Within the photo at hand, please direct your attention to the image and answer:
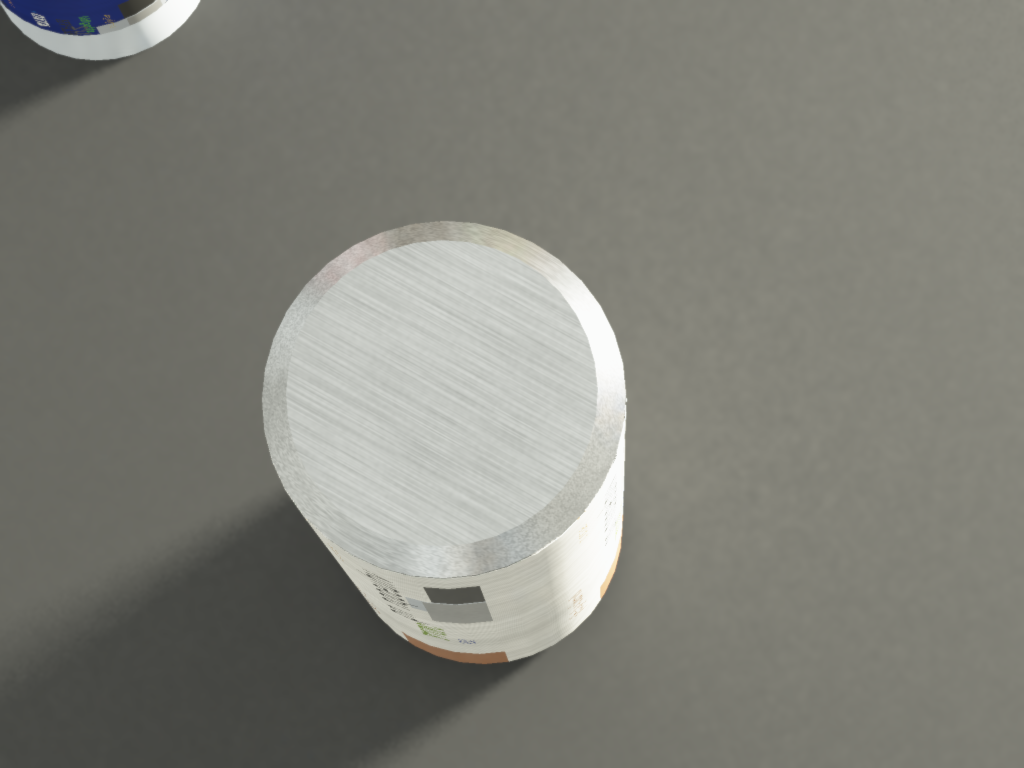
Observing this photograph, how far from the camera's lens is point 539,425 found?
369mm

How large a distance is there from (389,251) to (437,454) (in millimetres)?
31

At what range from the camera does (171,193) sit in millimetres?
518

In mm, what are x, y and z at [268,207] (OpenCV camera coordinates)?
(-49, -35, 517)

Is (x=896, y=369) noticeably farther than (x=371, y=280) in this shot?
Yes

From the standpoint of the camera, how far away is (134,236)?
517 mm

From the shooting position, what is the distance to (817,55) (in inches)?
20.44

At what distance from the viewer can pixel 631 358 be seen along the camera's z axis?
50.8cm

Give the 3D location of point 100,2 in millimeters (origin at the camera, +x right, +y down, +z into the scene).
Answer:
(-79, -73, 494)

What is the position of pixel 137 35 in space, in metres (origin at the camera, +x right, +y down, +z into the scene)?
(-0.075, -0.070, 0.516)

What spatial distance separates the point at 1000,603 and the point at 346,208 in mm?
150

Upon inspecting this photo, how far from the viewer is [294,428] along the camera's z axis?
0.371 m

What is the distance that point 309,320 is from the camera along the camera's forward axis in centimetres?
37.4

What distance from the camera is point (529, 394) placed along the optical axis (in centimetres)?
37.0

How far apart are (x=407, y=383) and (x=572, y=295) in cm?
2.7

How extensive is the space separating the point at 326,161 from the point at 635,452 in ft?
0.282

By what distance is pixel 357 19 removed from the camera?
1.720 feet

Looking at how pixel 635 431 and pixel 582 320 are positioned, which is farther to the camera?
pixel 635 431

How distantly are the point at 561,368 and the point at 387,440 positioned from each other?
27 mm
